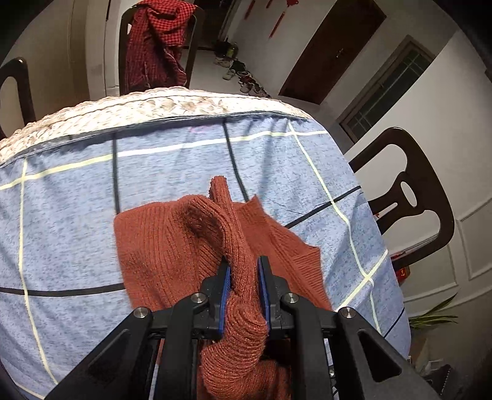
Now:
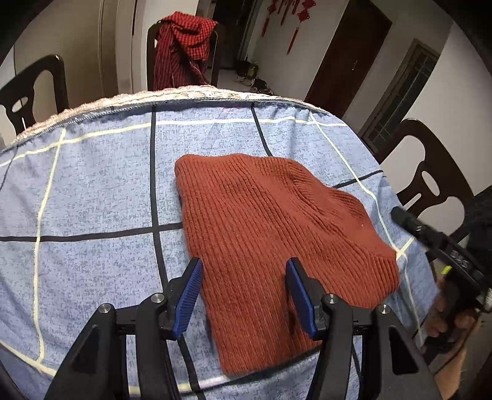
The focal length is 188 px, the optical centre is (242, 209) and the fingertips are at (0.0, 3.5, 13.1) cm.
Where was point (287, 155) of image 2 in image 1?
[259, 184]
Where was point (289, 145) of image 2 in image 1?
[263, 169]
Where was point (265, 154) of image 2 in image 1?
[236, 183]
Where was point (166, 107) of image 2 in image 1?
[127, 132]
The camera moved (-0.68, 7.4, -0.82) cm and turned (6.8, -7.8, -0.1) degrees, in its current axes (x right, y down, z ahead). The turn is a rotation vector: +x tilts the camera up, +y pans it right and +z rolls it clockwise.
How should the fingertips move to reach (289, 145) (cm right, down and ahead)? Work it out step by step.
In image 1: (263, 169)
Lens distortion: too large to triangulate
Depth by eye ~ 27.6 cm
Right of the camera ~ 7.3 cm
Down from the camera ~ -10.1 cm
From the fingertips = (right, down, depth) - fingertips = (7.3, -10.1, 27.6) - (0.0, 3.5, 13.1) = (7.3, -13.6, 14.5) cm
Would closing now pinch that exact spot? no
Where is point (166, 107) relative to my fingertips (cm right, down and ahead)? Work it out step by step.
In image 1: (127, 132)
Lens distortion: too large to triangulate
Depth by eye ~ 22.8 cm
Right of the camera ~ -11.1 cm
Down from the camera ~ -14.8 cm
From the fingertips = (right, down, depth) - fingertips = (-11.1, -14.8, 22.8) - (0.0, 3.5, 13.1) = (-11.1, -18.3, 9.7) cm
Would closing now pinch that exact spot? no
